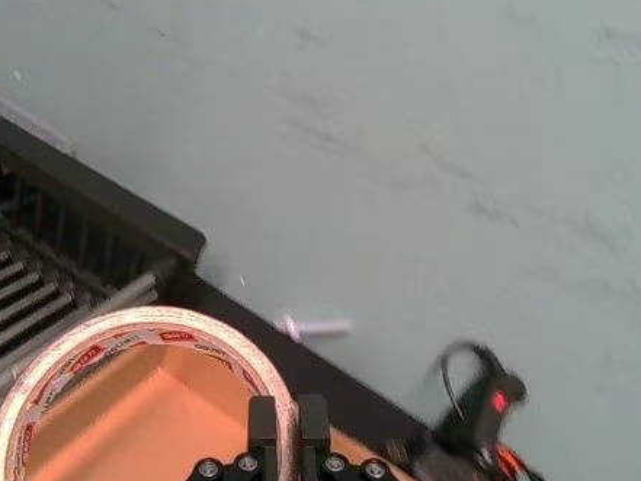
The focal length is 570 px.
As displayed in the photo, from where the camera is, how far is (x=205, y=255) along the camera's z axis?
1.626ft

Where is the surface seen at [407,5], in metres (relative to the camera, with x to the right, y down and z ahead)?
(0.053, -0.145, 0.355)

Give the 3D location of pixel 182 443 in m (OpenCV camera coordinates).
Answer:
(-0.085, 0.125, 0.344)

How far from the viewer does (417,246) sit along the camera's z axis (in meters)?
0.406

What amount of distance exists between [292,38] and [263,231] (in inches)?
5.93

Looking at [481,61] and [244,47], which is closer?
[481,61]

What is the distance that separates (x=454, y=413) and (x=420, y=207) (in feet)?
0.488

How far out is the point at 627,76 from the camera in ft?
1.055

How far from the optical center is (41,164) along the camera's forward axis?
0.389 m

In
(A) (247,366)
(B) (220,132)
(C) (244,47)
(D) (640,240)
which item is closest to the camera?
(A) (247,366)

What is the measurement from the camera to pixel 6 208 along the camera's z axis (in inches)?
17.08

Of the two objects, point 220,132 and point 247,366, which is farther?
point 220,132

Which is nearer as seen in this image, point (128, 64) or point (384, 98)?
point (384, 98)

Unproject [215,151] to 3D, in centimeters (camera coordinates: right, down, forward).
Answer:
(-8.4, -7.1, 45.4)

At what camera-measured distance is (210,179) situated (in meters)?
0.466

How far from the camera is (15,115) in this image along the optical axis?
0.519 meters

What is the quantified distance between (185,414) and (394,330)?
0.167 m

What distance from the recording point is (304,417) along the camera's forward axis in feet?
0.544

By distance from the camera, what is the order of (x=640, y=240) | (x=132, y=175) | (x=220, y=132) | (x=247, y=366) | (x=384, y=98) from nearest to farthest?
(x=247, y=366)
(x=640, y=240)
(x=384, y=98)
(x=220, y=132)
(x=132, y=175)

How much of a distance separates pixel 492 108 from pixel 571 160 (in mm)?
55

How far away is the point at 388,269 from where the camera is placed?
0.423m

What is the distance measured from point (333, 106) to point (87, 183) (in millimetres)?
180

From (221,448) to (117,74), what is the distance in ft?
1.038
